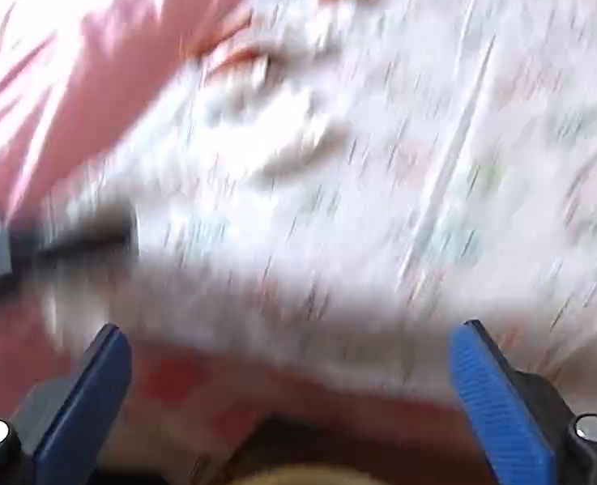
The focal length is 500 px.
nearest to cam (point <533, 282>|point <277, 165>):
point <533, 282>
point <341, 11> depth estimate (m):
0.397
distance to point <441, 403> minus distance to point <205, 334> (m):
-0.056
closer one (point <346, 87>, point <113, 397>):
point <113, 397>
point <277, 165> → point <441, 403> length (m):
0.164
